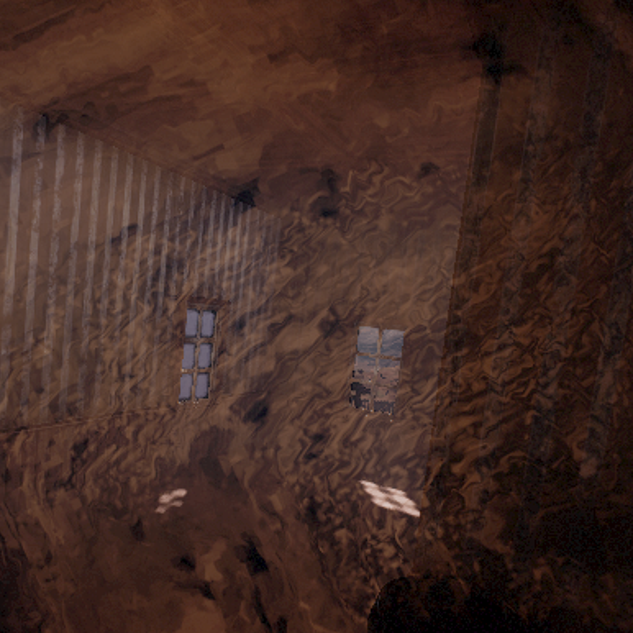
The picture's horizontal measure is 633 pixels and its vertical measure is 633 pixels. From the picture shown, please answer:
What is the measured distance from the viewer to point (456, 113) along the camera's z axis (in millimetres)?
4508

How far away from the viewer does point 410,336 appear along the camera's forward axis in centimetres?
782

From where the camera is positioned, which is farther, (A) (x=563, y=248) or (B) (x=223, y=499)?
(B) (x=223, y=499)

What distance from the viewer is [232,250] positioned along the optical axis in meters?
7.66

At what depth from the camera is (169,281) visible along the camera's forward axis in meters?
6.48

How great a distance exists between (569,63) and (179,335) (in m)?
5.18

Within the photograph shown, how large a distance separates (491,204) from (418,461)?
224 inches

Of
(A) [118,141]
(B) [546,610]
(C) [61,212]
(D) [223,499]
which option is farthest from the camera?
(D) [223,499]

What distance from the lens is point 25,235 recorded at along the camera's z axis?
4646 mm

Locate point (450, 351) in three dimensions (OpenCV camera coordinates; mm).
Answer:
(673, 193, 2759)

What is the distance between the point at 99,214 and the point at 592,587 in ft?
16.9

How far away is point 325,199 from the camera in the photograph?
26.3 feet

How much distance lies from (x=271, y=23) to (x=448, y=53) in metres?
1.13

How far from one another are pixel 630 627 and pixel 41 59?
5.18 meters

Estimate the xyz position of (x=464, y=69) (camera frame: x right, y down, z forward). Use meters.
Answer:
(0.97, -1.62, 3.77)

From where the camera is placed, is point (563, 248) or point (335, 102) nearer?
point (563, 248)

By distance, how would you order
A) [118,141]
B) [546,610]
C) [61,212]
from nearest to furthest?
1. [546,610]
2. [61,212]
3. [118,141]

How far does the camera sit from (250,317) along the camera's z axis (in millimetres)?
8272

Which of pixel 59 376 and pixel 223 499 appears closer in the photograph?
pixel 59 376

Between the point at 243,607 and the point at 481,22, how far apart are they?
156 inches

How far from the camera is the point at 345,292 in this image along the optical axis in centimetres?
837

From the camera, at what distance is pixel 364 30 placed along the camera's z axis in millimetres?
3367

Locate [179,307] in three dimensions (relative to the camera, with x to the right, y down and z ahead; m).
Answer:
(-1.79, -0.10, 6.68)
